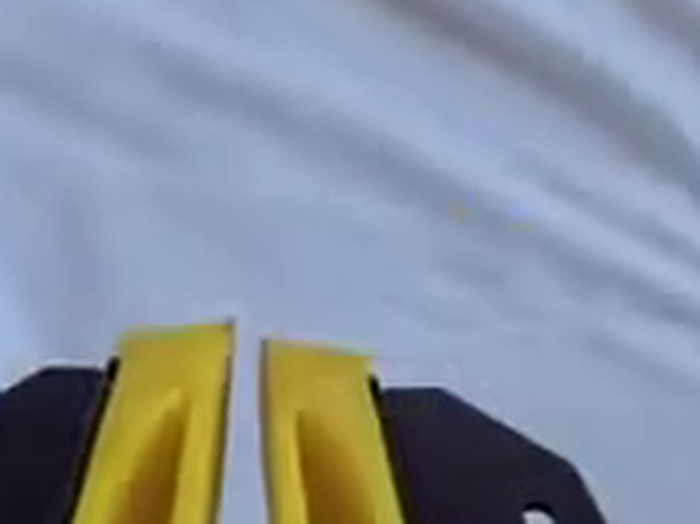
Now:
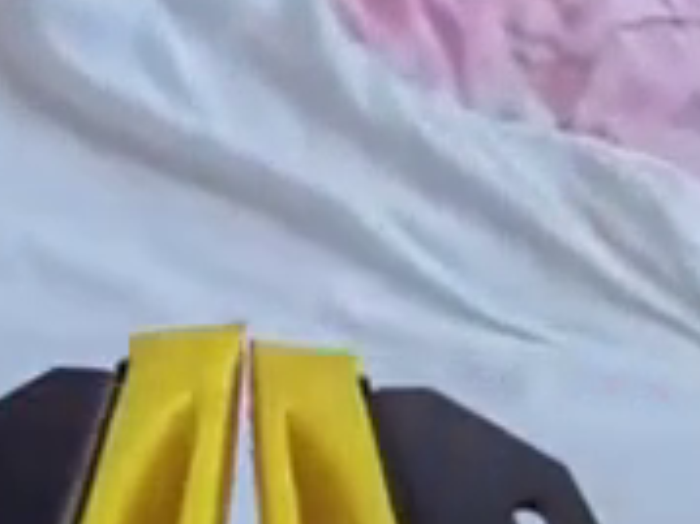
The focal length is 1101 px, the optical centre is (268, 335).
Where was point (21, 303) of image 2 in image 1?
[304, 176]
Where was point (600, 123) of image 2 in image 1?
out of view
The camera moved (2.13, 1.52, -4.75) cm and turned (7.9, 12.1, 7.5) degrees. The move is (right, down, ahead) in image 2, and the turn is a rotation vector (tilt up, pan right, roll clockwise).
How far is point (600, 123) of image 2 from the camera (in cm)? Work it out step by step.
In image 1: out of view, so can't triangulate
Estimated depth ≈ 60.9 cm
